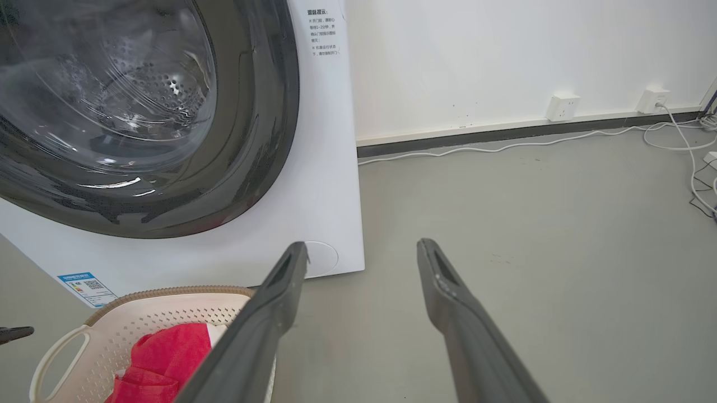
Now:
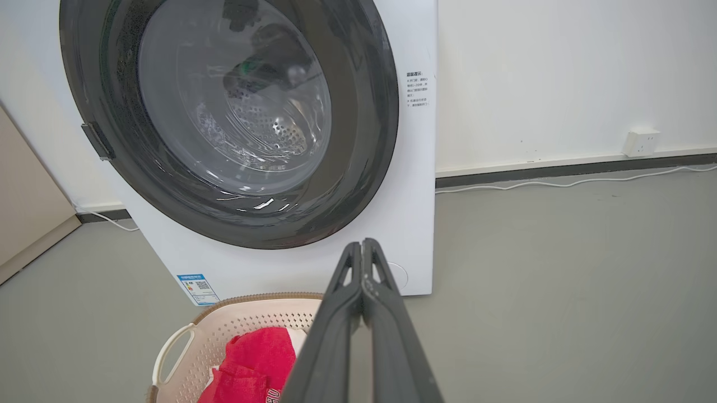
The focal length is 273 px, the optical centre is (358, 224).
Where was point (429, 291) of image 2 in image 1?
[362, 267]
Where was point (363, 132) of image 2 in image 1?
[256, 86]
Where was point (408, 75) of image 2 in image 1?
[309, 13]
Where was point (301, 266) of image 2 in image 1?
[212, 253]
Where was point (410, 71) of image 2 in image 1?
[312, 8]
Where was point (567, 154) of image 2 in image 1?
[496, 119]
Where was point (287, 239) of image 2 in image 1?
[183, 224]
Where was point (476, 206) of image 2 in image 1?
[411, 174]
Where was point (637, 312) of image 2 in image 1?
[556, 270]
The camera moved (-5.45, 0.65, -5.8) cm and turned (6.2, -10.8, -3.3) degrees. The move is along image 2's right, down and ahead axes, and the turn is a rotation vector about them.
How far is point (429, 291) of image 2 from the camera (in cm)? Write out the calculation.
Same point in image 1: (362, 267)
Lens distortion: small
With the camera's turn undone = (362, 267) rotated by (-6.2, 10.8, 3.3) degrees = (411, 301)
Parallax in x = 411 - 429 = -18 px
Pixels from centre = 411 - 358 = 53 px
Depth = (focal length * move right - pixels from centre * move ahead) / parallax = (273 * (-5.45) - 53 * (-5.8)) / (-18) = (-1487.85 - (-307.4)) / (-18) = -1180.45 / (-18) = 65.6 cm
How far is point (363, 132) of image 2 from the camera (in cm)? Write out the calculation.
Same point in image 1: (256, 86)
Lens distortion: small
With the camera's turn undone = (256, 86) rotated by (-6.2, 10.8, 3.3) degrees = (321, 123)
Parallax in x = 321 - 363 = -42 px
Pixels from centre = 321 - 358 = -37 px
Depth = (focal length * move right - pixels from centre * move ahead) / parallax = (273 * (-5.45) - (-37) * (-5.8)) / (-42) = (-1487.85 - 214.6) / (-42) = -1702.45 / (-42) = 40.5 cm
